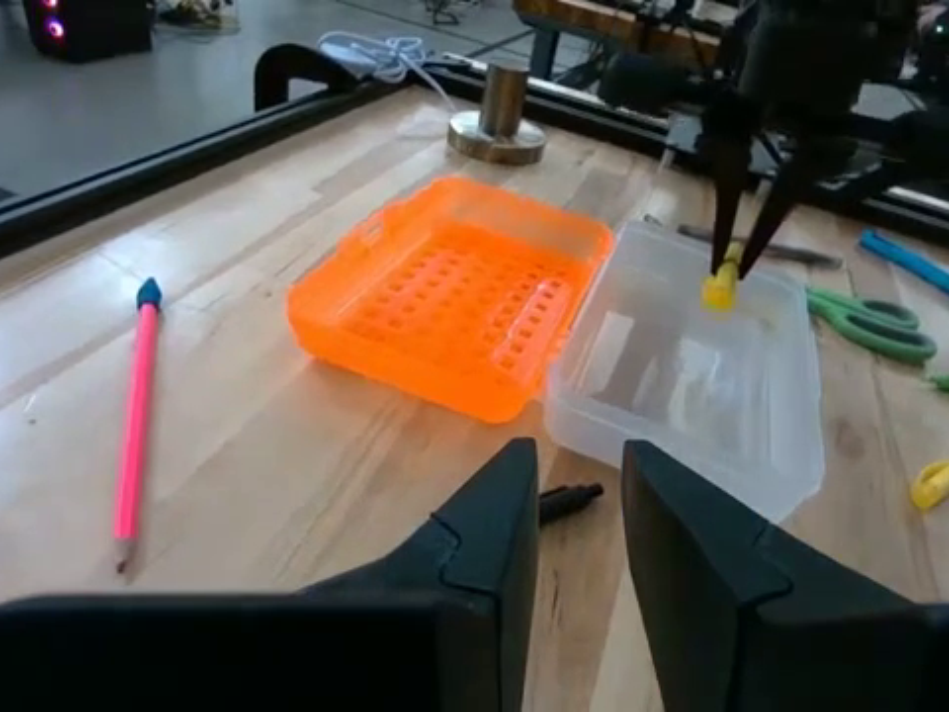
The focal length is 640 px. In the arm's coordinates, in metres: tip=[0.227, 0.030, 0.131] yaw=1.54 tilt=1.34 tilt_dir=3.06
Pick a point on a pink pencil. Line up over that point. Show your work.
Pink pencil: pixel (151, 293)
Where the gripper would land: below the image
Error right in the image ≈ -0.190 m
Error up in the image ≈ 0.214 m
Image right, in the arm's axes = (cos(yaw), sin(yaw)) = (cos(1.54), sin(1.54)) = (0.031, 1.000)
Image up, in the arm's axes = (-sin(yaw), cos(yaw)) = (-1.000, 0.031)
Move = error right × image right + error up × image up = -0.190 × (0.031, 1.000) + 0.214 × (-1.000, 0.031) = (-0.220, -0.183) m
Target = tip + move = (0.227, 0.030) + (-0.220, -0.183) = (0.007, -0.153) m
Distance to move = √((-0.220)² + (-0.183)²) = 0.286 m
Lined up before the move (within 0.02 m)? 0.286 ≥ 0.02, so no
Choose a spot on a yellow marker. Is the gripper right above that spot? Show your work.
Yellow marker: pixel (946, 475)
Where the gripper would land: below the image
Error right in the image ≈ 0.243 m
Error up in the image ≈ 0.174 m
Image right, in the arm's axes = (cos(yaw), sin(yaw)) = (cos(1.54), sin(1.54)) = (0.031, 1.000)
Image up, in the arm's axes = (-sin(yaw), cos(yaw)) = (-1.000, 0.031)
Move = error right × image right + error up × image up = 0.243 × (0.031, 1.000) + 0.174 × (-1.000, 0.031) = (-0.166, 0.248) m
Target = tip + move = (0.227, 0.030) + (-0.166, 0.248) = (0.061, 0.278) m
Distance to move = √((-0.166)² + 0.248²) = 0.298 m
Lined up (within 0.02 m)? 0.298 ≥ 0.02, so no
